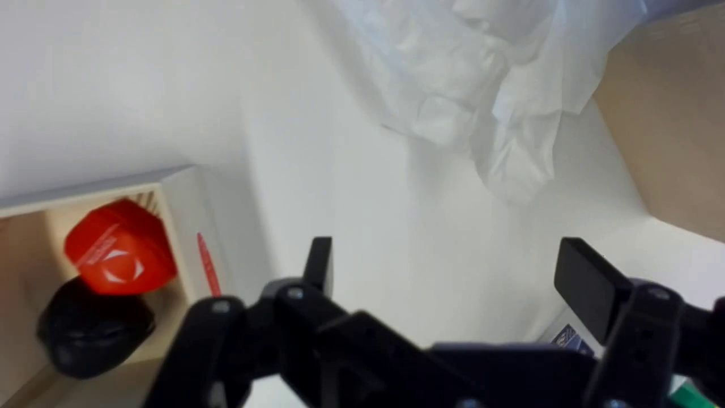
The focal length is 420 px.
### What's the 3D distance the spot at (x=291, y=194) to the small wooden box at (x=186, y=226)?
Around 0.071 m, point to point.

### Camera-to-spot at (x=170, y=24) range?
Roughly 0.243 m.

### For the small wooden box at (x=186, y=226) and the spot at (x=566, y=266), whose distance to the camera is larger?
The small wooden box at (x=186, y=226) is the farther one.

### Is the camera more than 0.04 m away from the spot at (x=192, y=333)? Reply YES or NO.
YES

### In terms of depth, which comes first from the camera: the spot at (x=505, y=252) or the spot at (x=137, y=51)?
The spot at (x=137, y=51), it seems.

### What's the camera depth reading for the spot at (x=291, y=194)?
The depth is 0.273 m.

